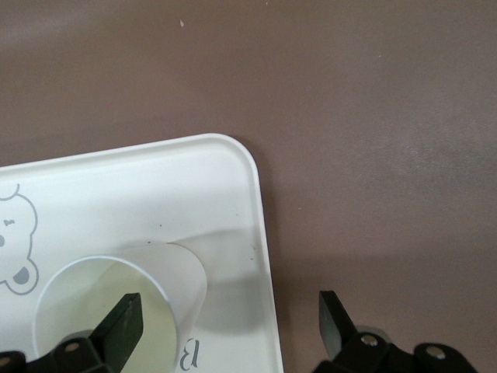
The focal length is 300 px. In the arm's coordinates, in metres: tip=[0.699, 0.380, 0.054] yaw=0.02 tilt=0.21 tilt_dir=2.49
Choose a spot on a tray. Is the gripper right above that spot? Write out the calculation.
Tray: at (155, 186)
Spot straight below the gripper: (246, 271)
Gap right in the picture ~ -0.069 m
Gap up in the picture ~ 0.062 m
Picture right, in the arm's axes = (cos(yaw), sin(yaw)) = (cos(0.02), sin(0.02)) = (1.000, 0.020)
Picture up, in the arm's axes = (-sin(yaw), cos(yaw)) = (-0.020, 1.000)
Move = gap right * picture right + gap up * picture up = -0.069 * (1.000, 0.020) + 0.062 * (-0.020, 1.000) = (-0.070, 0.061) m
New position = tip + move = (0.699, 0.380) + (-0.070, 0.061) = (0.629, 0.441) m
Length of the move = sqrt((-0.070)**2 + 0.061**2) = 0.093 m
Lined up (within 0.02 m)? 0.093 >= 0.02, so no
